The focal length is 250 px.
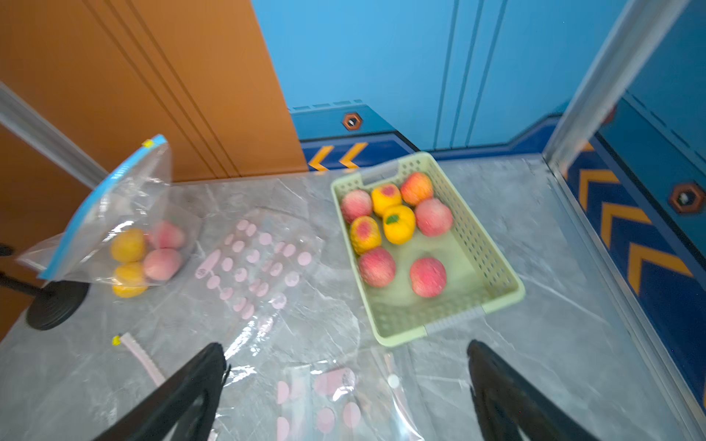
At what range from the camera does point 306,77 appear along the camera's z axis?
1.592 feet

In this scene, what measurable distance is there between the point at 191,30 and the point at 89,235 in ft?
1.184

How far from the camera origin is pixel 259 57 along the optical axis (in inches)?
18.12

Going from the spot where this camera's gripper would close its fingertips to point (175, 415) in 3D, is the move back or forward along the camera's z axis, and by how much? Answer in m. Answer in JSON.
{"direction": "back", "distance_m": 0.025}

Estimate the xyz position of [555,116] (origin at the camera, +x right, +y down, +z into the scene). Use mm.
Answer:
(442, -193, 519)

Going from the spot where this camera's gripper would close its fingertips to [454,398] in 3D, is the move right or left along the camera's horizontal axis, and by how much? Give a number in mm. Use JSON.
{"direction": "right", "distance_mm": 151}

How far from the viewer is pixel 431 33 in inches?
16.53

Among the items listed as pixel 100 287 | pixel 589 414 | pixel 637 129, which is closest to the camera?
pixel 589 414

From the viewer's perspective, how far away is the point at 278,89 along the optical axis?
50.5 cm

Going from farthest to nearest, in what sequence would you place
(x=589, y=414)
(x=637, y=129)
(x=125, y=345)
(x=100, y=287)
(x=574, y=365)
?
1. (x=100, y=287)
2. (x=125, y=345)
3. (x=637, y=129)
4. (x=574, y=365)
5. (x=589, y=414)

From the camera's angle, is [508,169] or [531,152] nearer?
[508,169]

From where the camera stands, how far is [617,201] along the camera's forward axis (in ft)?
1.450

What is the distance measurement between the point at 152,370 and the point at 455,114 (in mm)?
731

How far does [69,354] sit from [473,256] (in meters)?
0.761

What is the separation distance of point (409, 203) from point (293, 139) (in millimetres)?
311

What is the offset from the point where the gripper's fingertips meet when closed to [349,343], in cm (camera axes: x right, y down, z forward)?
(0.6, 14.3, 30.5)

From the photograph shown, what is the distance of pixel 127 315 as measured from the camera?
0.492m

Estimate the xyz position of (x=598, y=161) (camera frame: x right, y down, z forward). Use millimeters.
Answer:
(490, -96, 477)

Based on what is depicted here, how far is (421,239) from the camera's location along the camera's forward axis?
47.7 cm

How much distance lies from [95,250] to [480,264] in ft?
2.076

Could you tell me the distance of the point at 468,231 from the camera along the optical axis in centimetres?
41.8

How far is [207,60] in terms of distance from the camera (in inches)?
18.40

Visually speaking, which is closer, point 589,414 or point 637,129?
point 589,414

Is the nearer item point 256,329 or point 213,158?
point 256,329

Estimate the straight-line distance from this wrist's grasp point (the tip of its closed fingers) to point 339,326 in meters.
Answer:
0.346

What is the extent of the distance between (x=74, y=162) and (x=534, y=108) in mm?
1126

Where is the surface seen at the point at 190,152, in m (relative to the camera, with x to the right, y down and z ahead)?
(-0.402, -0.153, 0.645)
